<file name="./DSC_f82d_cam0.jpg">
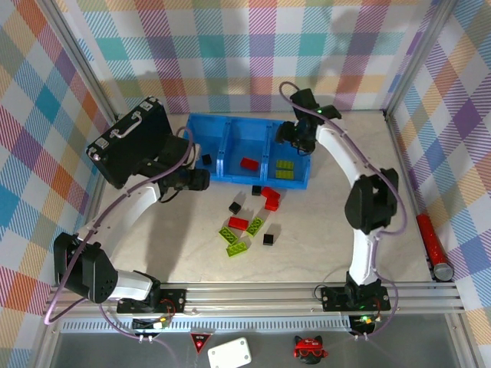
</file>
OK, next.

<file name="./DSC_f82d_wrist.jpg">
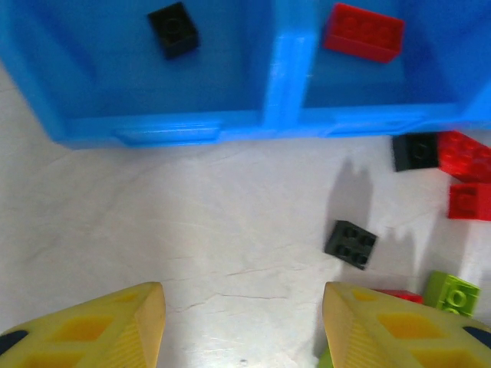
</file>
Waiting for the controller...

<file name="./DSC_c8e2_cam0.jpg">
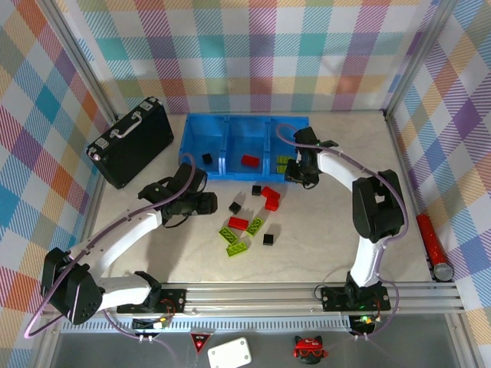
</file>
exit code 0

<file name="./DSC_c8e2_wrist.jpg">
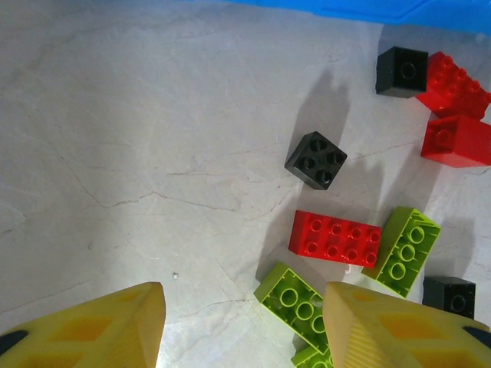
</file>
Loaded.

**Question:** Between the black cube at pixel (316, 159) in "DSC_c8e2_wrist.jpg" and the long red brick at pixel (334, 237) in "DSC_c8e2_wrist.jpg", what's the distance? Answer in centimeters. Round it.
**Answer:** 6 centimeters

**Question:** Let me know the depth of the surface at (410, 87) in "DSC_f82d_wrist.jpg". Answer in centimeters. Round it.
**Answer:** 28 centimeters

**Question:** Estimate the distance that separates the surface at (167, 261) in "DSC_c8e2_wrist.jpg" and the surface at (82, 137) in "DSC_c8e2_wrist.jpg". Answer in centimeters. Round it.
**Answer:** 10 centimeters

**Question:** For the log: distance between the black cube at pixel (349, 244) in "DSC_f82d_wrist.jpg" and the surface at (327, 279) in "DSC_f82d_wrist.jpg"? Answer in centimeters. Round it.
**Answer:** 4 centimeters

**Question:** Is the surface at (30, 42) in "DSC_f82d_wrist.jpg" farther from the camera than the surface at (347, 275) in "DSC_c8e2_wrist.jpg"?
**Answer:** no

